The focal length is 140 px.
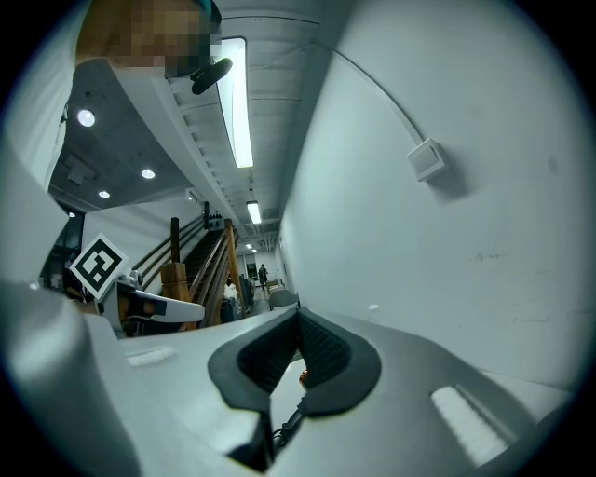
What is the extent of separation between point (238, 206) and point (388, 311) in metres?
3.272

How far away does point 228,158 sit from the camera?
163.6cm

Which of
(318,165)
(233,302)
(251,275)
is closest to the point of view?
(318,165)

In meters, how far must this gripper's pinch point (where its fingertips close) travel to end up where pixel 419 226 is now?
0.449

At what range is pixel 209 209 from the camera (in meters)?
5.343

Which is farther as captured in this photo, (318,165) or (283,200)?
(283,200)

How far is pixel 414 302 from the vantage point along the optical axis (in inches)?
14.64

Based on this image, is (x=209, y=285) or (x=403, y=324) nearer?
(x=403, y=324)

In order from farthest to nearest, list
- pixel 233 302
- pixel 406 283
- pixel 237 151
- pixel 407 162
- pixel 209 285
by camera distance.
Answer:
pixel 233 302
pixel 209 285
pixel 237 151
pixel 406 283
pixel 407 162

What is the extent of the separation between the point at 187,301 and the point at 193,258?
295.9 centimetres

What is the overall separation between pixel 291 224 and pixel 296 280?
1057 millimetres

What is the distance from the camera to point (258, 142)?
148.2 cm

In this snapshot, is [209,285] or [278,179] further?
[278,179]

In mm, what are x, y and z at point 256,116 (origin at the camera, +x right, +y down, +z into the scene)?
(-414, -1210, 1147)

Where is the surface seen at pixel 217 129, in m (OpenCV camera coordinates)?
(-0.839, -1.129, 1.152)

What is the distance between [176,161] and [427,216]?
2002 millimetres

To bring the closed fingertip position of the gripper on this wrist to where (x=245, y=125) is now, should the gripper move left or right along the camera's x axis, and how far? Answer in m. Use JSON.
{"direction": "left", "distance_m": 0.402}

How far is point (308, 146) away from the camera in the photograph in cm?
107.3

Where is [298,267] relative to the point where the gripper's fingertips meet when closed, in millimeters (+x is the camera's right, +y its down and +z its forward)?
(21, 447, 2129)

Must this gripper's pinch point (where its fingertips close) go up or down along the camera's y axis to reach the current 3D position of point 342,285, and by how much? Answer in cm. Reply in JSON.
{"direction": "down", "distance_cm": 27.3}

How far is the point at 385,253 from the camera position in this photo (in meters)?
0.502

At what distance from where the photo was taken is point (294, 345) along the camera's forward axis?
0.313ft

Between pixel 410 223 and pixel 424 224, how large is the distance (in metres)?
0.049

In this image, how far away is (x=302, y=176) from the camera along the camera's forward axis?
138.6cm

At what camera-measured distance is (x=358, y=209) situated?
0.626m

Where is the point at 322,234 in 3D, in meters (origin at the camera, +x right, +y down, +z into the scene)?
(0.197, -0.019, 1.100)

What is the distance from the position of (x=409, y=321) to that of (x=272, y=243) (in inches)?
174.59
